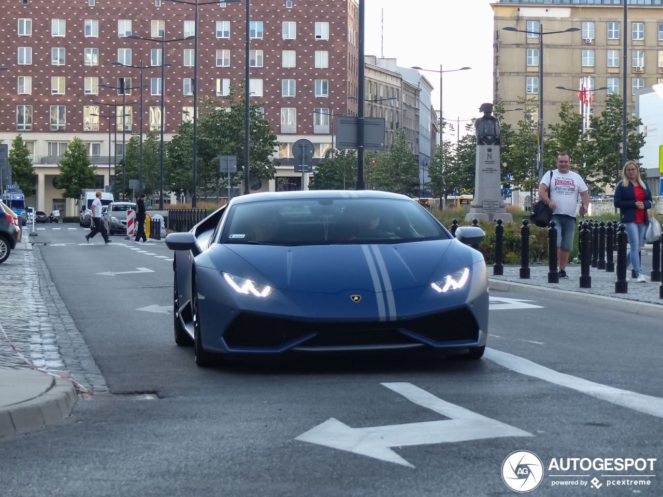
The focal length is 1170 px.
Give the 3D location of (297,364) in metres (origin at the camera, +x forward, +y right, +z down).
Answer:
(8.20, -0.24, 0.81)

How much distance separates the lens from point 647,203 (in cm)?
1678

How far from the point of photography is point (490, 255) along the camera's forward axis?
71.9ft

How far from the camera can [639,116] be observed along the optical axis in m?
73.4

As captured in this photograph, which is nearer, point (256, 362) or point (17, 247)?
point (256, 362)

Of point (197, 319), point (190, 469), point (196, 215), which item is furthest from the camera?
point (196, 215)

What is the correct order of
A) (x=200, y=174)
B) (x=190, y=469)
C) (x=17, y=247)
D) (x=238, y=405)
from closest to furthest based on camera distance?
(x=190, y=469) < (x=238, y=405) < (x=17, y=247) < (x=200, y=174)

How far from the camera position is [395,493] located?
4359 mm

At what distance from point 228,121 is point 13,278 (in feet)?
173

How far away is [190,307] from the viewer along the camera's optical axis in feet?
29.1

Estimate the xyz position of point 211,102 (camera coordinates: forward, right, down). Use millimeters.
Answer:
(79125, -8165, -9885)

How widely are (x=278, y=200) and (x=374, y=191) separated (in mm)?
947

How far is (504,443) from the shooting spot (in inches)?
206

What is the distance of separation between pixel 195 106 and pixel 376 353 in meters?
47.6

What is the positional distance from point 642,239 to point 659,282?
0.68 meters

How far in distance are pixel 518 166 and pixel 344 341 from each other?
67.7 meters

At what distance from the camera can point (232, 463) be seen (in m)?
4.93

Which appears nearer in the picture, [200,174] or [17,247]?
[17,247]

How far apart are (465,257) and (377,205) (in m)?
1.13

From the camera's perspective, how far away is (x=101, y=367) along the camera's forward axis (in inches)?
332

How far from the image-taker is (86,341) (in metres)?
10.2

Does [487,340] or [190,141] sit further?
[190,141]

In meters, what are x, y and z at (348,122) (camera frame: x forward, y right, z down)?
(25.39, 0.37, -2.74)
